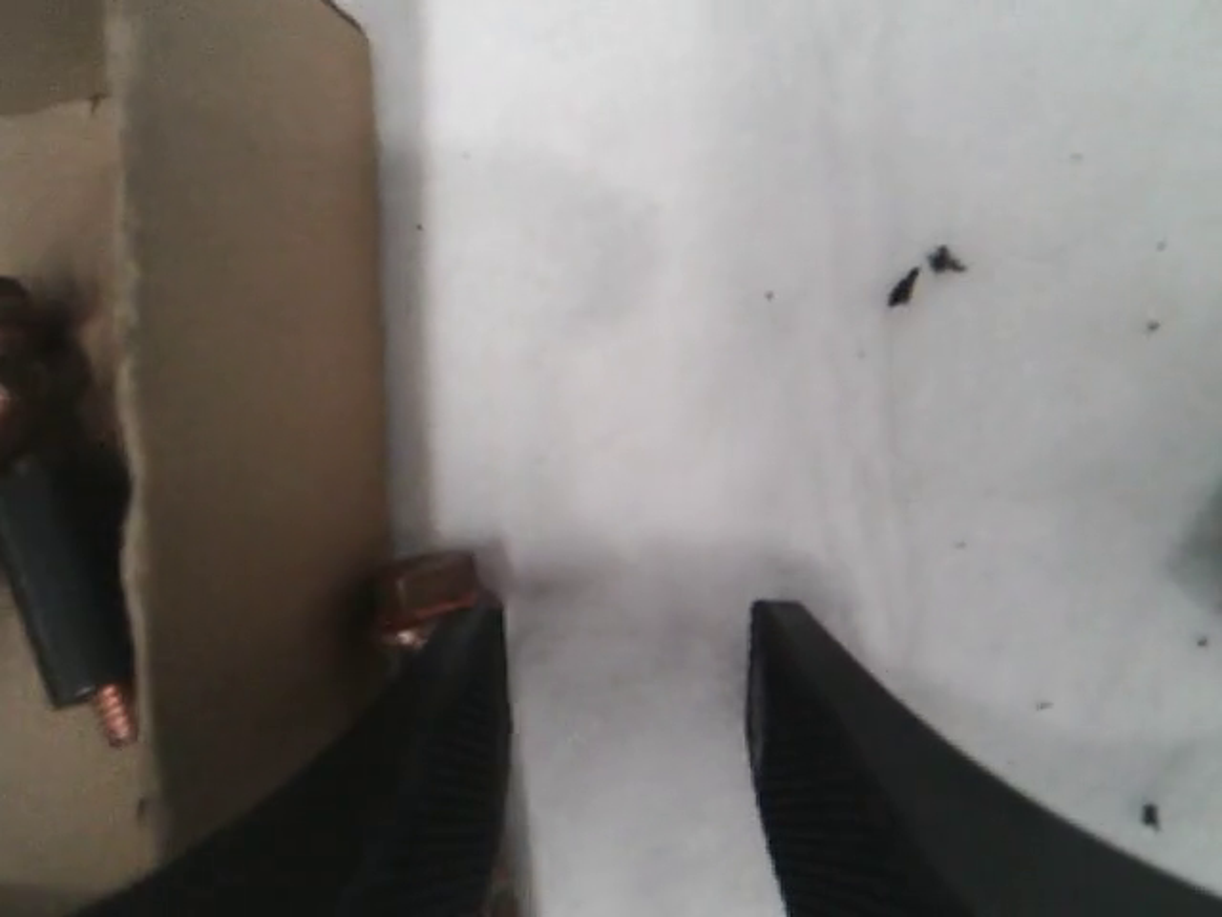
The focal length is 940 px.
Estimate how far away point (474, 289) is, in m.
0.14
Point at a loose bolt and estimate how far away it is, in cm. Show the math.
Location: (424, 595)
Endpoints: (373, 621), (477, 569)
Apparent span = sqrt((477 - 373)^2 + (621 - 569)^2) = 116 px
Real span: about 1.6 cm
Depth = focal length * real span / apparent span = 940 * 1.6 / 116 = 13.0 cm
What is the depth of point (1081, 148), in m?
0.12
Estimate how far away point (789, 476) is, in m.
0.13
